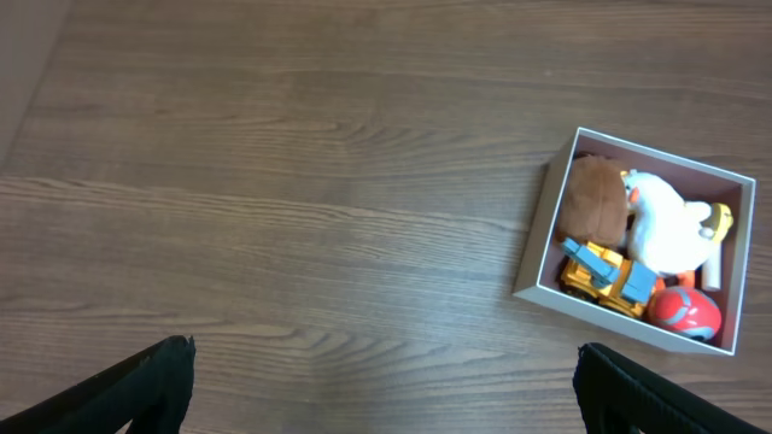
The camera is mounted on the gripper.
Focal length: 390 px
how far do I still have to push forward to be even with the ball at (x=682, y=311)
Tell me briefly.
Still 9.2 inches.
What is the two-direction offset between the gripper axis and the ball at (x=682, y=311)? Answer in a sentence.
To center the ball at (x=682, y=311) on the tool axis, the gripper moves 11.4 inches right and 7.1 inches down.
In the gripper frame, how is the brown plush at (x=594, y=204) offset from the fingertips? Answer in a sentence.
You'd move 8.6 inches right, 3.9 inches down and 12.3 inches forward.
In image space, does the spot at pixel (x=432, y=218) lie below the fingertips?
No.
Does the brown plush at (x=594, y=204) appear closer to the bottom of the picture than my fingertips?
No.
